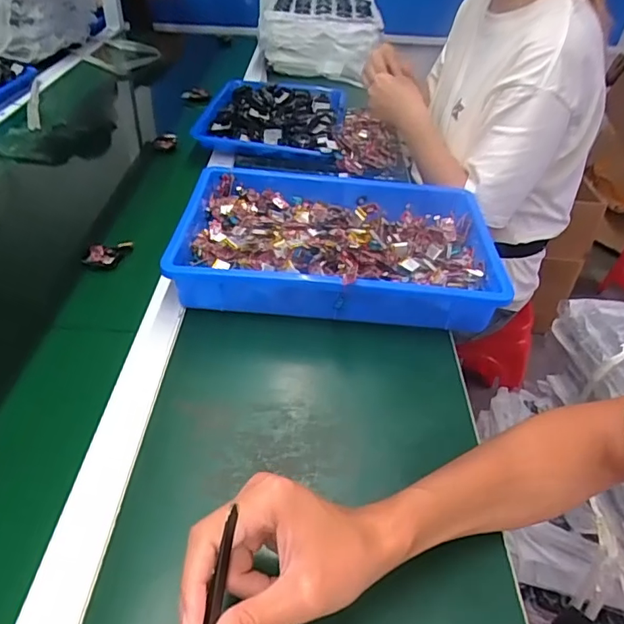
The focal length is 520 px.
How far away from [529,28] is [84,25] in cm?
113.2

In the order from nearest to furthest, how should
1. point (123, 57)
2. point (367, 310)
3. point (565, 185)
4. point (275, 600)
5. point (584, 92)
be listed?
point (275, 600) → point (367, 310) → point (584, 92) → point (565, 185) → point (123, 57)

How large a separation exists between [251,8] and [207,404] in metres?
1.91

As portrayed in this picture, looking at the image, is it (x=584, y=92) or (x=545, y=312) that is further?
(x=545, y=312)

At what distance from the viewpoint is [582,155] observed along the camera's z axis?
0.80 metres

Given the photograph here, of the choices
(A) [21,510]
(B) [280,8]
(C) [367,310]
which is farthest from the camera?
(B) [280,8]

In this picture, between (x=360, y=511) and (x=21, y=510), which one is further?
(x=21, y=510)

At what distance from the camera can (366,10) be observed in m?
1.29

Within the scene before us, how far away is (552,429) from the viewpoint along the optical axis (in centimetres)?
42.1

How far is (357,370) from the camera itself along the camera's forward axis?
0.54 meters

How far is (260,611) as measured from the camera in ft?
0.91

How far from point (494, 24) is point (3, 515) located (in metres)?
0.89

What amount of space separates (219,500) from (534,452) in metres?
0.25

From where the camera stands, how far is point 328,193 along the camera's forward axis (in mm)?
725

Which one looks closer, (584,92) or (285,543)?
(285,543)

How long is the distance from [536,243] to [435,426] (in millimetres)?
563

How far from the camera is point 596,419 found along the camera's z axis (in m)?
0.42

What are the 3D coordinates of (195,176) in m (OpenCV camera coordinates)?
(-0.199, -0.232, 0.882)

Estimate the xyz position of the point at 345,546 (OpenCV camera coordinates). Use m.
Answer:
(0.020, 0.138, 0.305)

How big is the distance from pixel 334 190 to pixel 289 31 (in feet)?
2.25

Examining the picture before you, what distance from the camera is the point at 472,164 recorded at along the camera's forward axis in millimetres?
793

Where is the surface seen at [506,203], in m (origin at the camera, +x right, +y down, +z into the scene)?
(0.292, -0.164, 0.777)

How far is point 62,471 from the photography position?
458 millimetres
